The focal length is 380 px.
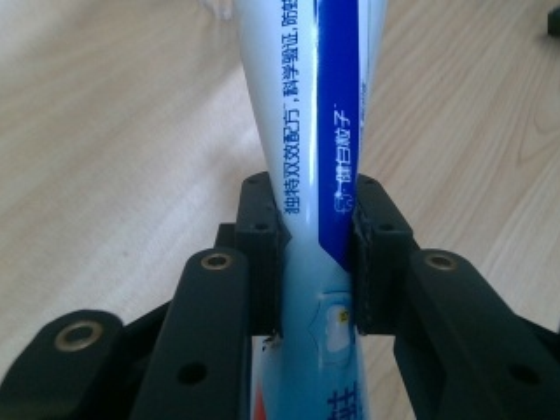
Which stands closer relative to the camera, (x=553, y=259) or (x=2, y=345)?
(x=2, y=345)

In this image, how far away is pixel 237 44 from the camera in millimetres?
212

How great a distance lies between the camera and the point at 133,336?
0.068 m

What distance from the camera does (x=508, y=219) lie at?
0.209 metres

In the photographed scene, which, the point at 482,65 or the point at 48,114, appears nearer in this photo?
the point at 48,114

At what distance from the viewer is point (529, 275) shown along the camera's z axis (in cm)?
20.2

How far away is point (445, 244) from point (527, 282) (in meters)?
0.050

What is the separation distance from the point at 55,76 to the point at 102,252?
0.094 metres

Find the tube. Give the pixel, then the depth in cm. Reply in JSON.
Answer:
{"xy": [315, 132], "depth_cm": 8.6}

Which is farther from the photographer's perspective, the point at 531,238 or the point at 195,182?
the point at 531,238

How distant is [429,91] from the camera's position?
225 mm

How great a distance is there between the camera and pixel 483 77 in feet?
0.772

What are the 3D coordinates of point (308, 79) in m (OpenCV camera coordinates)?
(0.006, -0.029, 0.085)

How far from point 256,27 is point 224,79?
0.400ft

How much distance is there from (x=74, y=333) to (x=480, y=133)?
0.231 metres

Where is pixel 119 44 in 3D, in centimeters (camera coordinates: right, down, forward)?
(-8.4, -8.7, 20.0)

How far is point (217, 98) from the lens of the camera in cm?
20.0

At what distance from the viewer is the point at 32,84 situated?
18.6cm
